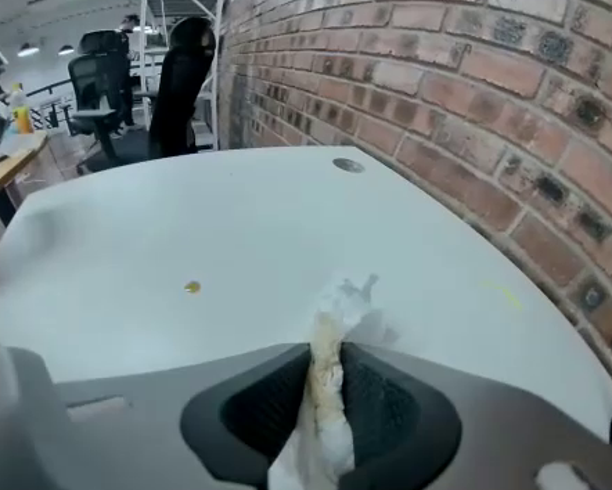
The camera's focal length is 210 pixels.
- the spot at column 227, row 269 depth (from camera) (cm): 15.7
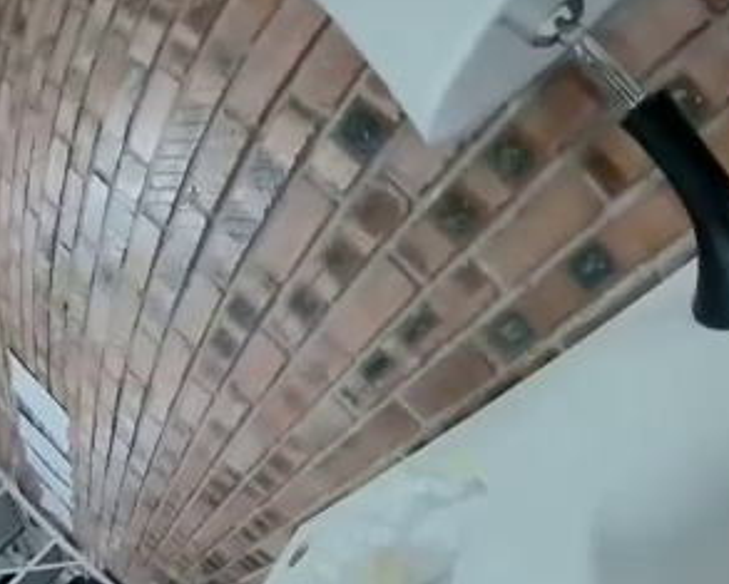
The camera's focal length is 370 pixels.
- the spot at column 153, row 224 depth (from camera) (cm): 50.4
